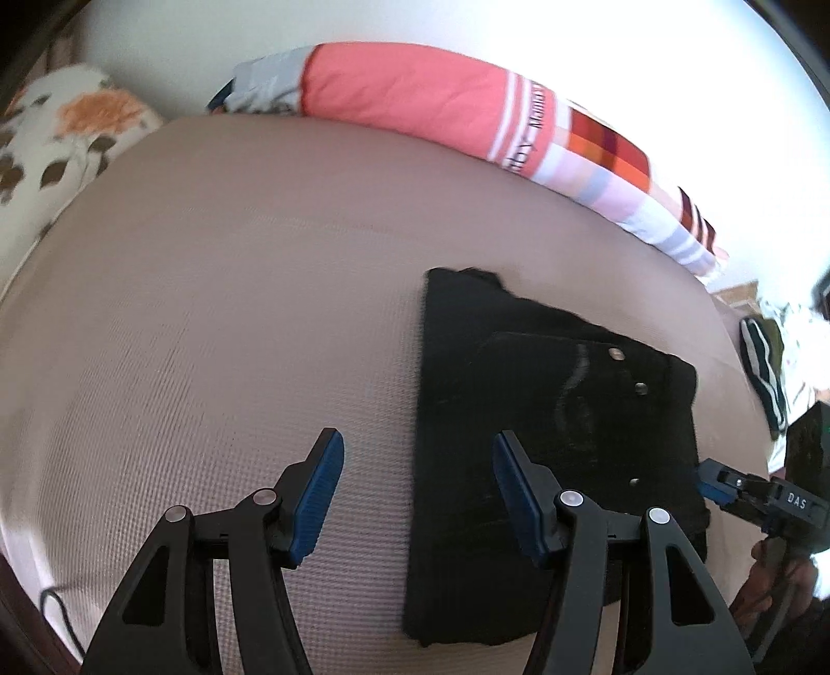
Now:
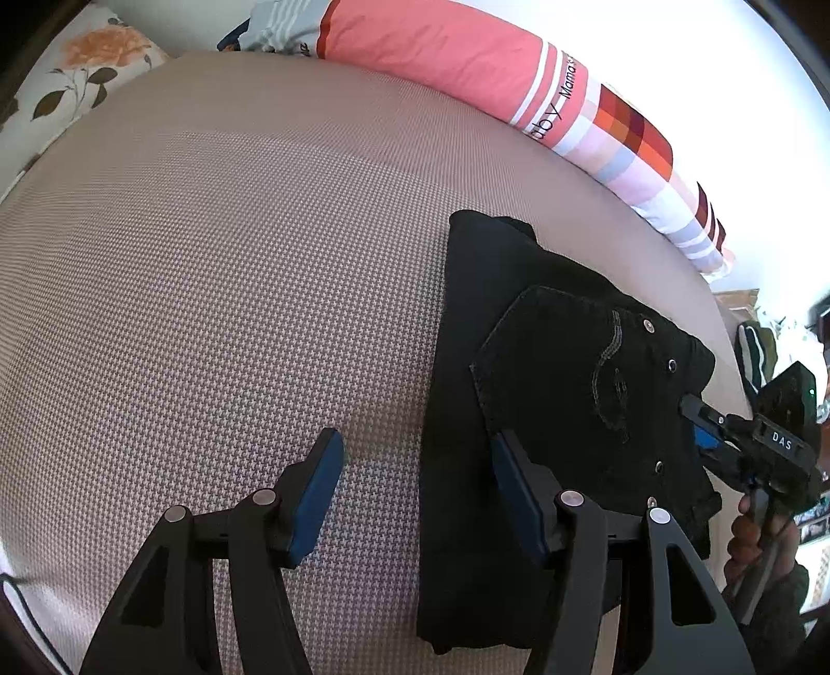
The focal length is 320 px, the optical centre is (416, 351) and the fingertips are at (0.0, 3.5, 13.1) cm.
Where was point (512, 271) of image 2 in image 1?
[479, 320]
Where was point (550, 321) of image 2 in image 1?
[515, 361]
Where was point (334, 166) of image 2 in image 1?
[317, 236]
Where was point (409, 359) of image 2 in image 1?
[393, 404]
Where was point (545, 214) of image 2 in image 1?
[523, 251]
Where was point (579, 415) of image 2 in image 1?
[547, 438]
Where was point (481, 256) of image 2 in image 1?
[451, 310]
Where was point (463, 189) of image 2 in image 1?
[438, 241]
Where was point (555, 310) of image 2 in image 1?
[519, 351]
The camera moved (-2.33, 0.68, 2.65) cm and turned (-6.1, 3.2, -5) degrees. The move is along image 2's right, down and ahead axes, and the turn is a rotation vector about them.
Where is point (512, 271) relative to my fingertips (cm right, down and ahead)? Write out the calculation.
In image 1: (479, 320)
Lens distortion: too large to triangulate
Estimated depth: about 14.3 cm
Right of the camera: about 4.5 cm
Down from the camera: about -3.8 cm
From the fingertips = (right, down, depth) - fingertips = (4.5, -3.8, 14.3) - (0.0, 3.5, 13.1) = (4.5, -7.3, 1.2) cm
Between the fingers? no
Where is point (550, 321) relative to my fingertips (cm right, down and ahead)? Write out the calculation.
In image 1: (515, 361)
Lens distortion: too large to triangulate
Estimated depth: about 13.5 cm
Right of the camera: about 6.1 cm
Down from the camera: about -1.3 cm
From the fingertips = (right, down, depth) - fingertips = (6.1, -1.3, 13.5) - (0.0, 3.5, 13.1) = (6.1, -4.8, 0.4) cm
Between the fingers? no
